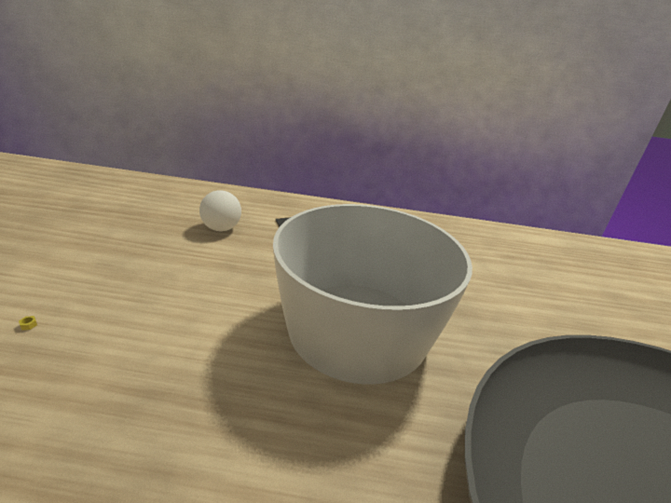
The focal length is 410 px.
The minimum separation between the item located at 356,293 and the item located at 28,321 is 17.6 centimeters.
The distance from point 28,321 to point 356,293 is 25.0 centimeters.
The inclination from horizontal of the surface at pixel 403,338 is 81 deg.
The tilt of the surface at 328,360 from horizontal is 78 deg.
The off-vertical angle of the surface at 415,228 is 6 deg.
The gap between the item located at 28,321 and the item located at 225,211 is 16.7 centimeters.
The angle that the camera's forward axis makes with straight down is 59 deg.
